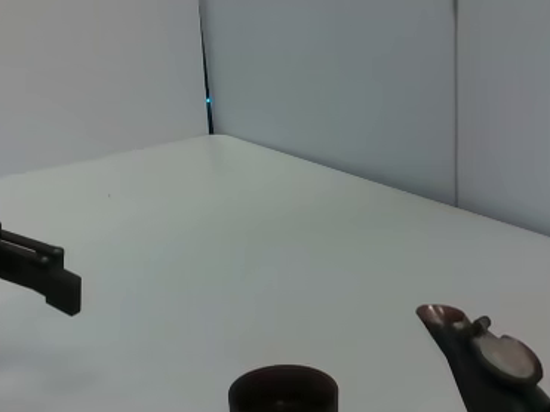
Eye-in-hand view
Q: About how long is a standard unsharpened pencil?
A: About 19 centimetres.
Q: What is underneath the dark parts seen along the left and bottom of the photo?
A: A plain, pale surface is underneath them.
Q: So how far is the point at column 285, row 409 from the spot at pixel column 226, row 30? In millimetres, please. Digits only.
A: 632
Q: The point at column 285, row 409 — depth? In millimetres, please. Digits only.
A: 433
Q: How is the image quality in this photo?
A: It is somewhat soft and low in detail, with dim, even lighting.
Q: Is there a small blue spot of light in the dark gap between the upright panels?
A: Yes, there is.
